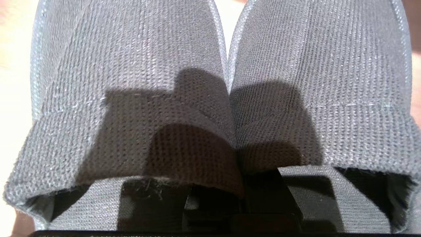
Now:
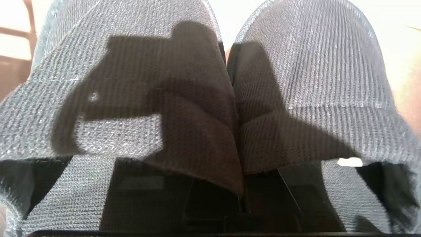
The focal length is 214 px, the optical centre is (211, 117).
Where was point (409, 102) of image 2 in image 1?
out of view
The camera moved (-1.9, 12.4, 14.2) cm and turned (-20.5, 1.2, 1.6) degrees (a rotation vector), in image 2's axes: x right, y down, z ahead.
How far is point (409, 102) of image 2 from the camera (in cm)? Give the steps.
In image 1: out of view, so can't triangulate
Depth by eye ≈ 44.8 cm
